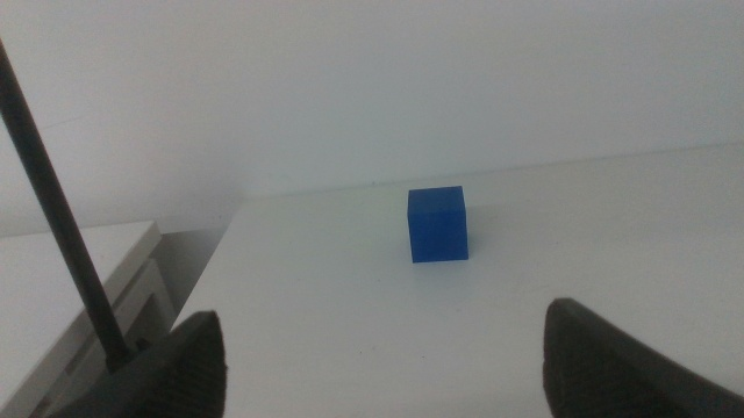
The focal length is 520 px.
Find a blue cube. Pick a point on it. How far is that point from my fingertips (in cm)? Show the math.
Where the fingertips would meet: pixel (394, 338), depth ≈ 11.9 cm
Blue cube: pixel (437, 226), depth ≈ 45.7 cm
Ahead = object depth − fingertip depth = 45.7 − 11.9 = 33.8 cm
Right of the fingertips ≈ 4.9 cm
Down from the fingertips ≈ -1.5 cm
Total distance = √(ahead² + right² + down²) = √(33.8² + 4.9² + (-1.5)²) = 34.2 cm
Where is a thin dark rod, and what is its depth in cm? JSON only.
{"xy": [14, 106], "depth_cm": 38.2}
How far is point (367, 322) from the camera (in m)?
0.416
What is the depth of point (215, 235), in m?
0.706
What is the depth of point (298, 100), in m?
0.619
